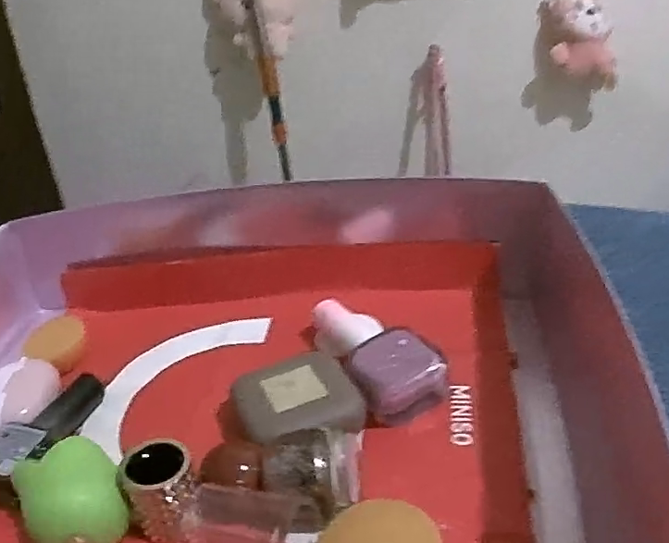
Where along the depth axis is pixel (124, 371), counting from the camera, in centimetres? 27.2 centimetres.
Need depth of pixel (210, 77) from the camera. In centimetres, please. 139.2 centimetres.
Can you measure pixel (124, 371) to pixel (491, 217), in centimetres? 20.2 centimetres.
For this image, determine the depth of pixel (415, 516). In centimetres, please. 15.8 centimetres.
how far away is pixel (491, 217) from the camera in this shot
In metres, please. 0.280 metres.
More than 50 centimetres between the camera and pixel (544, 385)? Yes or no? No.
